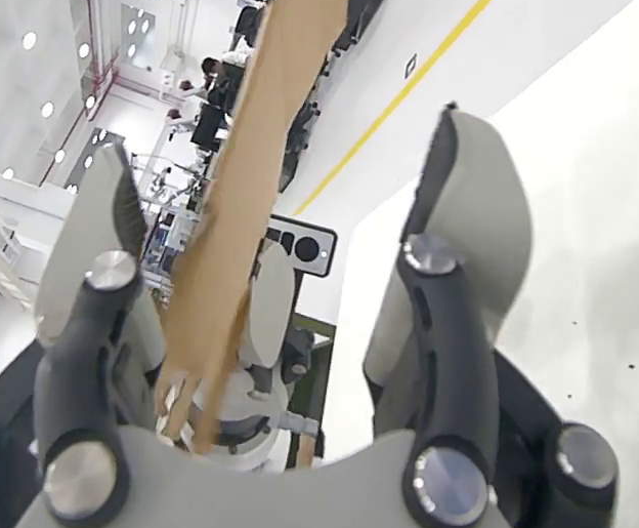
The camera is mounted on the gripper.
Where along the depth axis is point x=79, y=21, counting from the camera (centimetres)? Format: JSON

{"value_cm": 595}

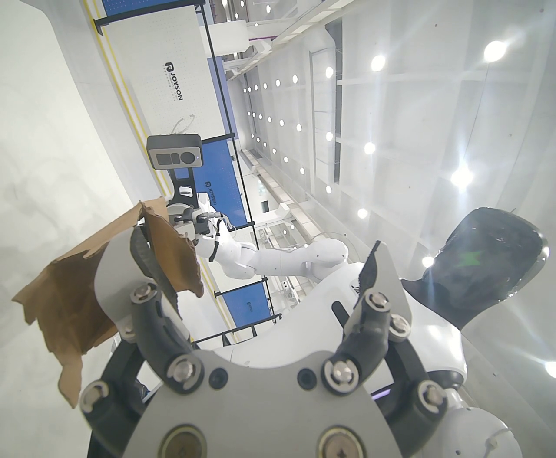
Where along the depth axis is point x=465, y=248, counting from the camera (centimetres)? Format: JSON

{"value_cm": 41}

